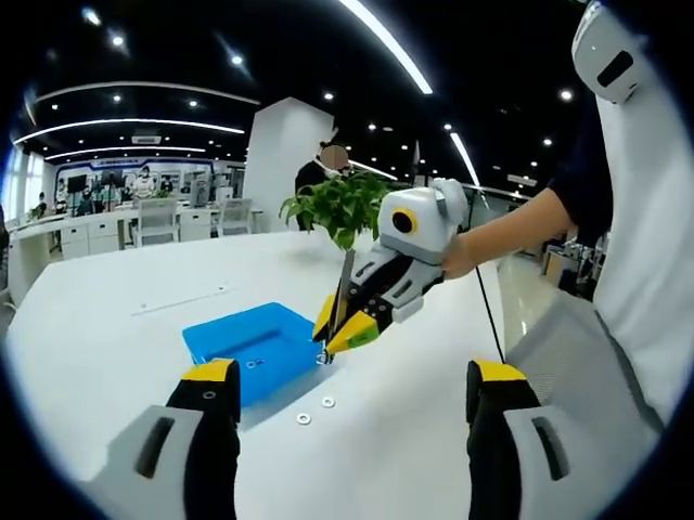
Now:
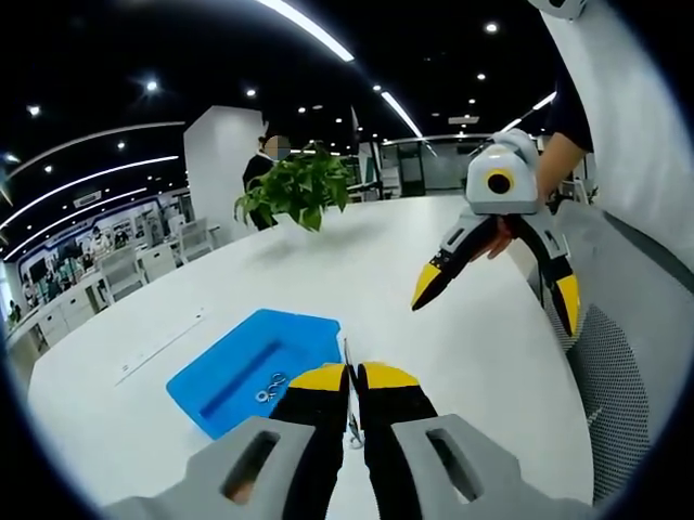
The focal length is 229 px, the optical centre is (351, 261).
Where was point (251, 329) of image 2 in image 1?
[262, 314]
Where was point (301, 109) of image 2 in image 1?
[372, 127]
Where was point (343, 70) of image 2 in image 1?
[419, 102]
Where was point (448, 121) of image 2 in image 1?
[507, 178]
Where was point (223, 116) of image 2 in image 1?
[297, 110]
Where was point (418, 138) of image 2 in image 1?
[474, 185]
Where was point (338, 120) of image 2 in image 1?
[404, 147]
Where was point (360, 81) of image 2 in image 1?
[432, 117]
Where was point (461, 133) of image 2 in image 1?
[516, 193]
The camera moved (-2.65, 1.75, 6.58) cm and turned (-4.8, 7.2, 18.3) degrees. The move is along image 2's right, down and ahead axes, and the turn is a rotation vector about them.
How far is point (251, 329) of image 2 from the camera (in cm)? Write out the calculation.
Match in image 1: (262, 314)
Lens distortion: too large to triangulate
Estimated depth ≈ 25.4 cm
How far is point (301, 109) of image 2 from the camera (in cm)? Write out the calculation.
Match in image 1: (372, 127)
Lens distortion: too large to triangulate
Estimated depth ≈ 361.8 cm
